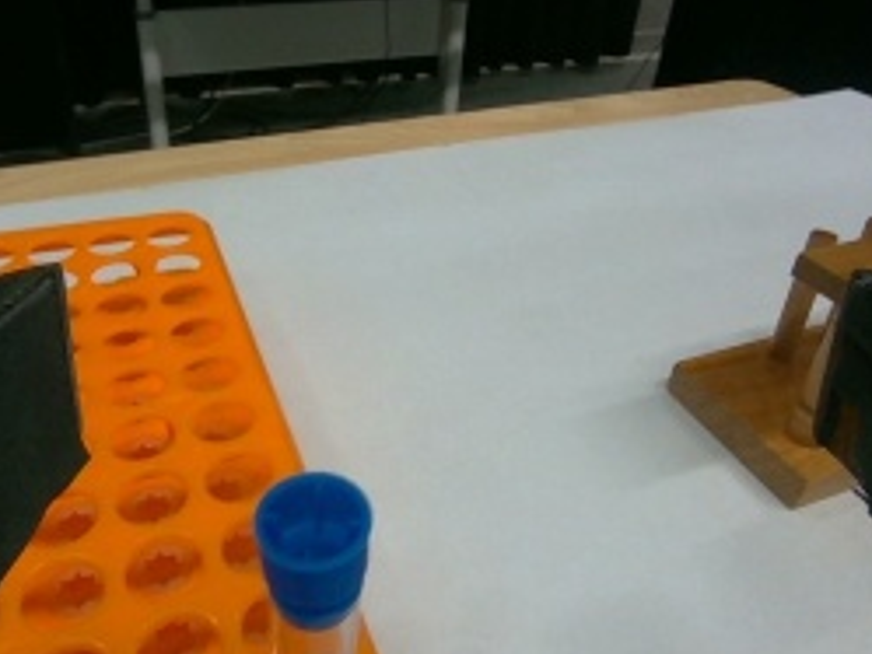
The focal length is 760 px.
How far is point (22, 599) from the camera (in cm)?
17.0
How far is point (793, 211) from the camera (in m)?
0.459
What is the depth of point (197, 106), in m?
2.178
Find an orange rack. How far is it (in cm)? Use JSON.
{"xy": [131, 603], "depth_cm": 17.1}
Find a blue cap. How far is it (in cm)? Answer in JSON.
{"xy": [316, 519], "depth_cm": 10.8}
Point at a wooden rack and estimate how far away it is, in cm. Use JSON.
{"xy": [744, 386], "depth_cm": 29.5}
